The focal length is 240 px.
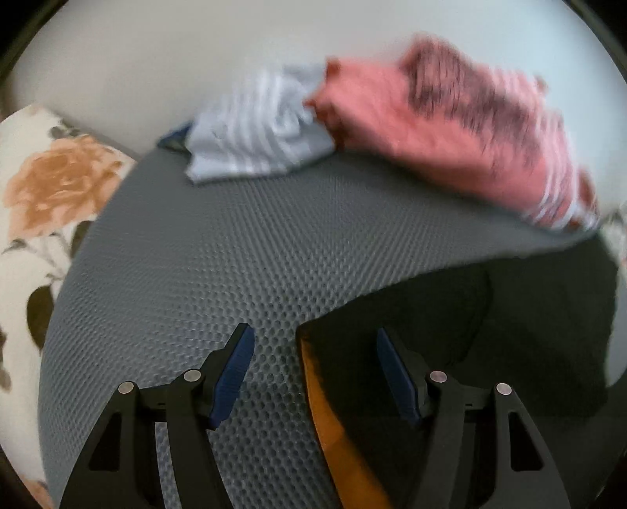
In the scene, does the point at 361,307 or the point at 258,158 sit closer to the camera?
the point at 361,307

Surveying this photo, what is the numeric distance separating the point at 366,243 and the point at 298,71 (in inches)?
7.15

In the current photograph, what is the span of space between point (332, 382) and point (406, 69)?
291 mm

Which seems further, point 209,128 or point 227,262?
point 209,128

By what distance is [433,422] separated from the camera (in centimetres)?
5.3

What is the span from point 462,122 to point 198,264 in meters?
0.263

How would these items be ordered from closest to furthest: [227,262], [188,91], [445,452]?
[445,452] < [227,262] < [188,91]

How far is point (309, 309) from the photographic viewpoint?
0.141 m

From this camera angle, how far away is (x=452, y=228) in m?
0.190

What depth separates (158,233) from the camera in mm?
163

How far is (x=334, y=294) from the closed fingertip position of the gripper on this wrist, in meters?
0.027

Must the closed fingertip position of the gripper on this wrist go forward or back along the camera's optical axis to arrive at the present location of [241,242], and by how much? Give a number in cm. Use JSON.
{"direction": "forward", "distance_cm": 3.3}

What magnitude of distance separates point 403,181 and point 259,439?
0.242m

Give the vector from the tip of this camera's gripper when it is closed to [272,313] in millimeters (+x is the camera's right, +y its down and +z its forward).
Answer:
(-24, -6, 7)

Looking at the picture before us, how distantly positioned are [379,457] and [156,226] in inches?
8.64

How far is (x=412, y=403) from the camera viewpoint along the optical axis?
64 mm

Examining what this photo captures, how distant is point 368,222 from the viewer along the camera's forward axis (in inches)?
7.22

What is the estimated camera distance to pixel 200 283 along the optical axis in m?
0.144

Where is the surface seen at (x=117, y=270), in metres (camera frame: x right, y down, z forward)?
(-0.152, 0.004, 0.141)

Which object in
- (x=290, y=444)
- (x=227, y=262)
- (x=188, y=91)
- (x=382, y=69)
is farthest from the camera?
(x=188, y=91)

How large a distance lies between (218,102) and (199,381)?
0.853 ft

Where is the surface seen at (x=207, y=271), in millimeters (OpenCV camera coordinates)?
(-71, 4, 149)

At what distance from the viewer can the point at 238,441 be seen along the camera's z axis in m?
0.095

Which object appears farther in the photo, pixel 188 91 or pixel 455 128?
pixel 188 91

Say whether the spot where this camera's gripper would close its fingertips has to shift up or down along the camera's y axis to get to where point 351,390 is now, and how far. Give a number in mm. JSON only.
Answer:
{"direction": "down", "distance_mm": 26}

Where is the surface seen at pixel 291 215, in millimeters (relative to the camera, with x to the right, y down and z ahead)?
(-17, -38, 181)

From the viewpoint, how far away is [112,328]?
0.117 metres
